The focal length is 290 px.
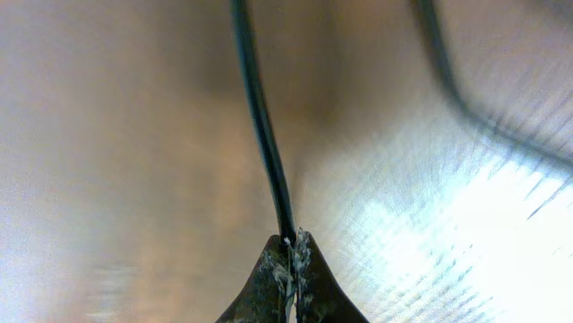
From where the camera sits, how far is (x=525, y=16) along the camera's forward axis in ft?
0.29

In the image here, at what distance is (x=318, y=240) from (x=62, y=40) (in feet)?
0.54

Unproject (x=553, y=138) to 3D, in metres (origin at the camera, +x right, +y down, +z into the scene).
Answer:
(0.092, -0.007, 0.098)

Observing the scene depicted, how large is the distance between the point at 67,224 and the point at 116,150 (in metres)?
0.09

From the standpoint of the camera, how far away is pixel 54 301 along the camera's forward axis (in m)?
0.25

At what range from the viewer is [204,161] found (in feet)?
0.48

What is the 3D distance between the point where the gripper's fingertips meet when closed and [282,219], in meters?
0.05

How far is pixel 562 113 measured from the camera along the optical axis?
0.10 m

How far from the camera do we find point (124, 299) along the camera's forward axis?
0.21 metres

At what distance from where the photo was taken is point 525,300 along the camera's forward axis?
12.1cm

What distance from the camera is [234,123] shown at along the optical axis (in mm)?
133

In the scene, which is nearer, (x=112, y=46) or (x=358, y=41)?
(x=358, y=41)

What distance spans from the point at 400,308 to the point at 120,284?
0.19 m

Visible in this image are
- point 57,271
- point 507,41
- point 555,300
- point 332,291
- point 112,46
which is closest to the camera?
point 332,291

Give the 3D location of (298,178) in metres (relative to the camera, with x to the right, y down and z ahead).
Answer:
(0.007, 0.009, 0.133)

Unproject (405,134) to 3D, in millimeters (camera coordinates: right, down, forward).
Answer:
(47, -10, 112)

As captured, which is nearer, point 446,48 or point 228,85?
point 446,48

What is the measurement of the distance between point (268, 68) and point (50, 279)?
0.26 meters

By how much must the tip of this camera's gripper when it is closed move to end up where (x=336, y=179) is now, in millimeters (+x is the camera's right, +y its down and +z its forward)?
(23, -26, 33)

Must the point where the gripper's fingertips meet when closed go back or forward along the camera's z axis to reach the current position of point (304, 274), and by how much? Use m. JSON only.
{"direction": "back", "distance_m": 0.025}

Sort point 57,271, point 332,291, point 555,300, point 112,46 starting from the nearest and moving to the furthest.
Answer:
point 332,291 → point 555,300 → point 112,46 → point 57,271

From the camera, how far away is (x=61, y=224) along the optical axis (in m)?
0.21

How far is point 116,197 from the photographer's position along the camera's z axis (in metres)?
0.18

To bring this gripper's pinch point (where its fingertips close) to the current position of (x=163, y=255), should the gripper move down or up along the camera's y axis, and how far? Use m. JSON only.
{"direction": "down", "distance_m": 0.025}

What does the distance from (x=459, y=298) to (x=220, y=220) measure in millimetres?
120

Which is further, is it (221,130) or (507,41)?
(221,130)

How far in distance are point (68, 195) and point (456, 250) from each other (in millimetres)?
227
